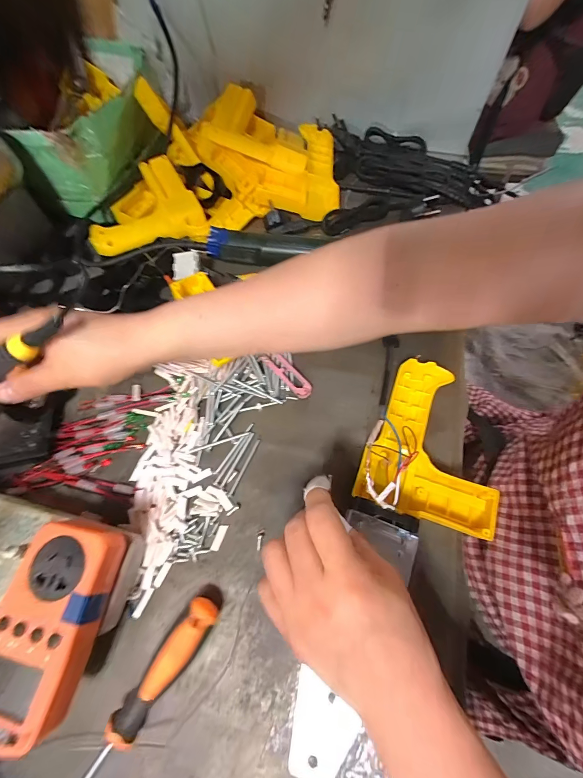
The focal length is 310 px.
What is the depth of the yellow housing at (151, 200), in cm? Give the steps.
Edge pixels: (90, 228), (210, 228)
Real size ~ 16.8 cm
Size in pixels = 210 - 90 = 120 px
Depth = focal length * real size / size in pixels = 310 * 16.8 / 120 = 43.4 cm
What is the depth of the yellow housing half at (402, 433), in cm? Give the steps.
Edge pixels: (446, 369), (400, 514)
Real size ~ 14.9 cm
Size in pixels = sqrt((446 - 400)**2 + (514 - 369)**2) = 152 px
Depth = focal length * real size / size in pixels = 310 * 14.9 / 152 = 30.4 cm
